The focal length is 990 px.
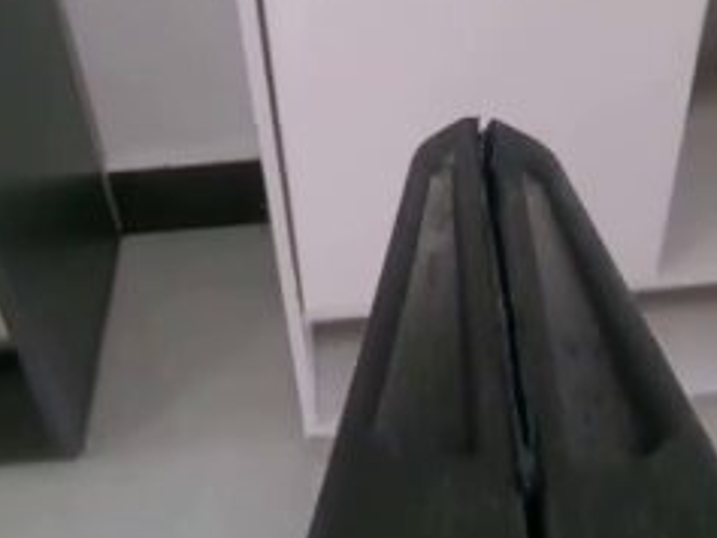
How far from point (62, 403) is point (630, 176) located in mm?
421

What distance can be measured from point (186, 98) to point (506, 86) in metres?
0.38

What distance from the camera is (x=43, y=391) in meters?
0.69

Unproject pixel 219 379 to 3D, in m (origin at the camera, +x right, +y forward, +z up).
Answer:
(-0.108, 0.794, -0.085)

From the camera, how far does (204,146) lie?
2.859 ft

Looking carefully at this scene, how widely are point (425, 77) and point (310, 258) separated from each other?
14.5 centimetres

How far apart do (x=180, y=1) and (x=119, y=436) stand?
13.38 inches

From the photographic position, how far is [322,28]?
1.663 ft

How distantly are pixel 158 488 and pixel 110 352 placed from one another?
0.477 feet

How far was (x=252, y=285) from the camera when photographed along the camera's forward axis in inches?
34.22

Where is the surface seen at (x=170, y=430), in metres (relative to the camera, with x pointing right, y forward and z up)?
(-0.139, 0.760, -0.120)

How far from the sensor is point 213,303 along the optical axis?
856 mm

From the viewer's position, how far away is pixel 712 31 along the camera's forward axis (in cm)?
80.1

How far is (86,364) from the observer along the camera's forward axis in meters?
0.78

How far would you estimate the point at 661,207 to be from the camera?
61.0 centimetres

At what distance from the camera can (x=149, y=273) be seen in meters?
0.89

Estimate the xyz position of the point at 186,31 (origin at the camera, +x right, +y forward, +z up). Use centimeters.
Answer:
(-13.9, 79.8, 19.3)
